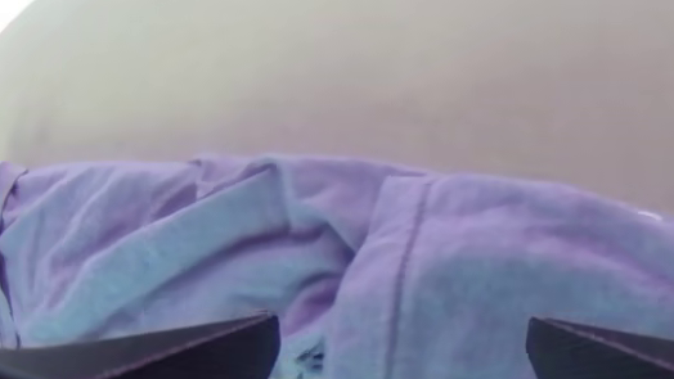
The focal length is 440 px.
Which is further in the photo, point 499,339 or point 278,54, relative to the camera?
point 278,54

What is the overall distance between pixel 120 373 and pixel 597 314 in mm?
130

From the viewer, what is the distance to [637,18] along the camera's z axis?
204 millimetres

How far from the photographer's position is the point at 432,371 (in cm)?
13.2

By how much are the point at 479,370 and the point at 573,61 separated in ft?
0.561

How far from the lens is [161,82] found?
10.44 inches

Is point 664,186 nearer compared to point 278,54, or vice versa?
point 664,186

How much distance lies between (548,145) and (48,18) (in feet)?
1.386

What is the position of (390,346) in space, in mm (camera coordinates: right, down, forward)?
(16, 50, 134)

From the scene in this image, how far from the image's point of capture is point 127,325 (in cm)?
18.7

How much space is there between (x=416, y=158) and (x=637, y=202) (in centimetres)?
11.4

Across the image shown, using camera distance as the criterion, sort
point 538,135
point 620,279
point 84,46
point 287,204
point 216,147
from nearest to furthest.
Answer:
1. point 620,279
2. point 287,204
3. point 538,135
4. point 216,147
5. point 84,46

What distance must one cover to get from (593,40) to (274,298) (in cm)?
21.1

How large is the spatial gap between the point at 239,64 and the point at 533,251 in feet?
0.646

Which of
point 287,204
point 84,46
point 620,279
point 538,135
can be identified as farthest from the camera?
point 84,46

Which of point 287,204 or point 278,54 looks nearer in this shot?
point 287,204

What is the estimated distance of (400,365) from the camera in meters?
0.134

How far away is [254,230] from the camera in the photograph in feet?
0.565

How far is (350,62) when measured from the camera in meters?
0.235

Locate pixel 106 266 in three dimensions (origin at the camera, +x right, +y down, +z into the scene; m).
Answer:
(-0.107, 0.033, 0.182)

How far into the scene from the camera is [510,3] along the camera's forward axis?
0.733 feet

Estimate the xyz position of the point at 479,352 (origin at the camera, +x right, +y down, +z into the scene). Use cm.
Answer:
(4.4, 5.2, 12.8)

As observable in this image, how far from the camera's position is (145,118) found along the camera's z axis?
0.856 feet
